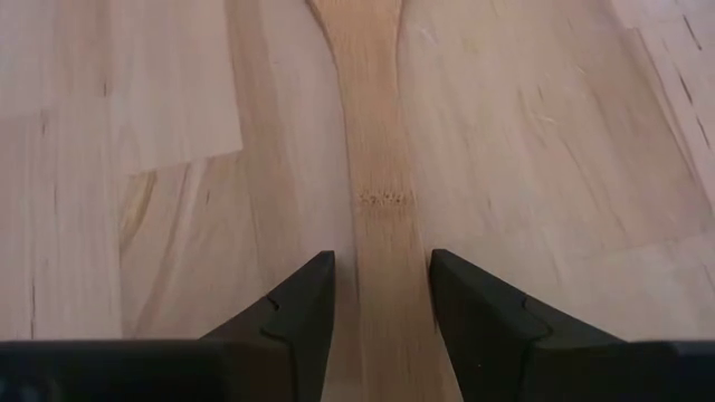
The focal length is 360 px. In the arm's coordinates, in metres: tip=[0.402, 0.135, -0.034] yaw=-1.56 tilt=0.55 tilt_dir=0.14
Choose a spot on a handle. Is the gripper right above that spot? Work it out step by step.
Handle: at (380, 201)
Spot straight below the gripper: (389, 264)
Error right in the picture ≈ -0.003 m
Error up in the picture ≈ 0.019 m
Picture right, in the arm's axes = (cos(yaw), sin(yaw)) = (cos(-1.56), sin(-1.56)) = (0.011, -1.000)
Picture up, in the arm's axes = (-sin(yaw), cos(yaw)) = (1.000, 0.011)
Move = error right × picture right + error up × picture up = -0.003 × (0.011, -1.000) + 0.019 × (1.000, 0.011) = (0.019, 0.003) m
Goal = tip + move = (0.402, 0.135) + (0.019, 0.003) = (0.421, 0.138) m
Distance to move = √(0.019² + 0.003²) = 0.019 m
Lined up (within 0.02 m)? 0.019 < 0.02, so yes
